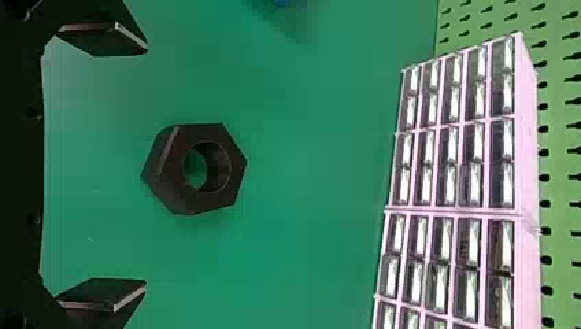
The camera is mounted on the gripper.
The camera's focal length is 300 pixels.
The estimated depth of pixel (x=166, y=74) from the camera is 0.32 meters.
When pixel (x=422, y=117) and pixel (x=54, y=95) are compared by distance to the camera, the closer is pixel (x=54, y=95).
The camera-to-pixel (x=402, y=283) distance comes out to 0.52 meters.
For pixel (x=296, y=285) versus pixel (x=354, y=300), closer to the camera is pixel (x=296, y=285).
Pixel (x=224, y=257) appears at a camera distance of 0.35 meters.
